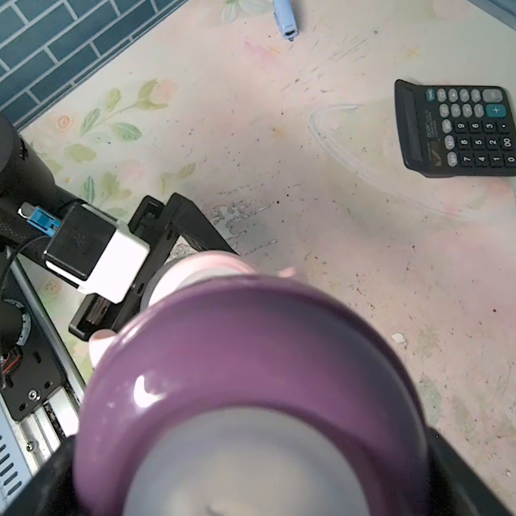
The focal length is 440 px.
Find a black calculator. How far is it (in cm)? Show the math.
Pixel: (454, 121)
Edge pixels: (397, 128), (515, 128)
Apparent size = 515 - 397 = 118 px
Physical size ≈ 14.7 cm
Depth = focal length · physical size / apparent size = 440 · 14.7 / 118 = 54.8 cm
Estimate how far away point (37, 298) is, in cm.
56.0
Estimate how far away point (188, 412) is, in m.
0.07
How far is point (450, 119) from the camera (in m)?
0.55
